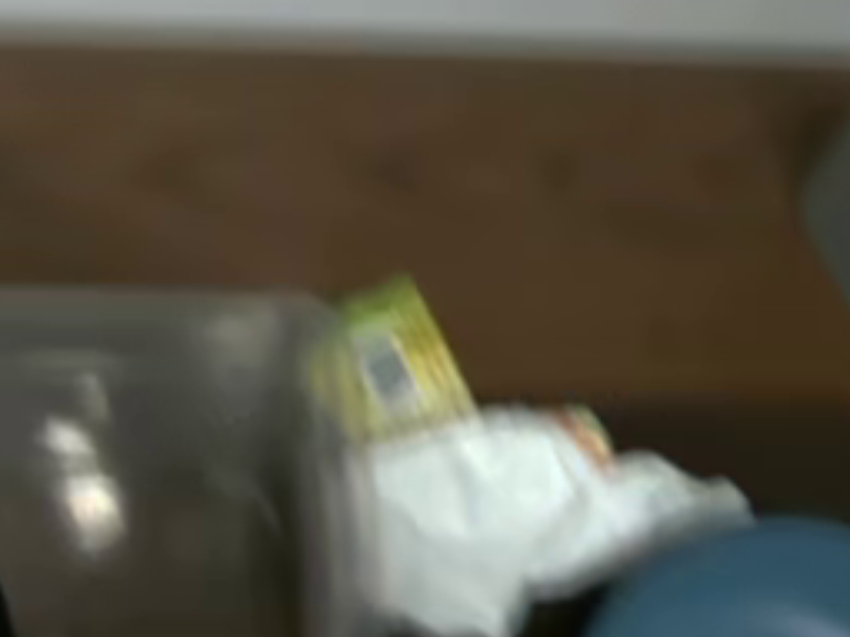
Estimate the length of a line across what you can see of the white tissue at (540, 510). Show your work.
Physical size ≈ 7.9 cm
Endpoints: (487, 413), (581, 586)
Apparent size = √((581 − 487)² + (586 − 413)²) = 197 px
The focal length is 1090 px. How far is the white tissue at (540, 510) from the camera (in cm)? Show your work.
Distance = focal length × physical size / apparent size = 1090 × 7.9 / 197 = 43.7 cm
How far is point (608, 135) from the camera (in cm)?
62.2
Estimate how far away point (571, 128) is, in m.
0.62
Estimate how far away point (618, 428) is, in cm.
49.0
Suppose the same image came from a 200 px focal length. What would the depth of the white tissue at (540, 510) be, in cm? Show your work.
Distance = focal length × physical size / apparent size = 200 × 7.9 / 197 = 8.0 cm
